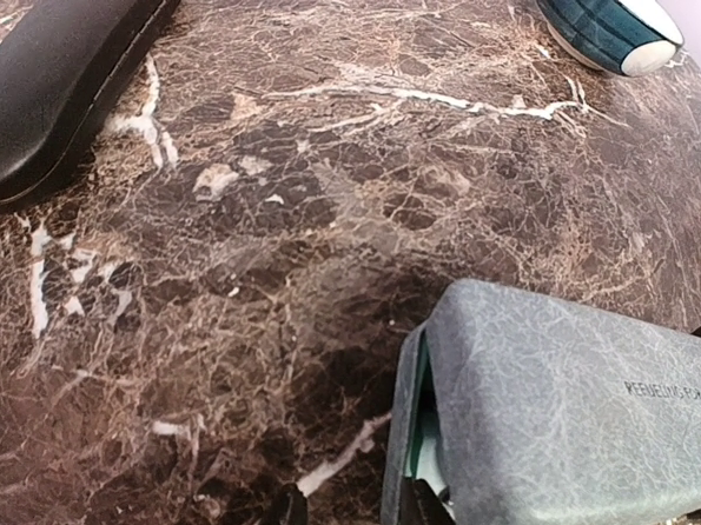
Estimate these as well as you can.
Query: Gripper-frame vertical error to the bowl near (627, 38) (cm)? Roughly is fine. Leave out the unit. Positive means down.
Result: -15
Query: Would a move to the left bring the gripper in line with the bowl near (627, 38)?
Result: no
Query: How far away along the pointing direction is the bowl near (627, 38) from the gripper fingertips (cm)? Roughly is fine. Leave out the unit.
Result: 15
